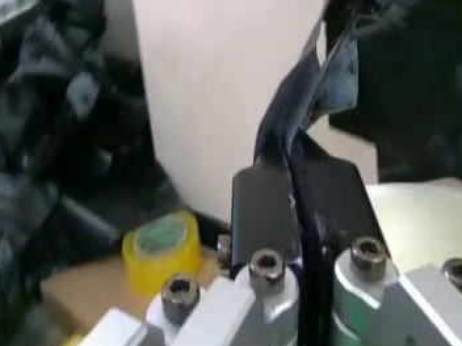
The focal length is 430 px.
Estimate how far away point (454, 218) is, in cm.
35.9
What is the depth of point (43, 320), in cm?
69.1
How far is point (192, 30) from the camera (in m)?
0.691
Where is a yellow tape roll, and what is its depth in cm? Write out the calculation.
Position in the image: (162, 249)
Edges: (127, 271), (197, 236)
Size in the image = sqrt((197 - 127)**2 + (271 - 236)**2) = 78 px
Real size ~ 11.5 cm
Distance = focal length * real size / size in the image = 430 * 11.5 / 78 = 63.4 cm
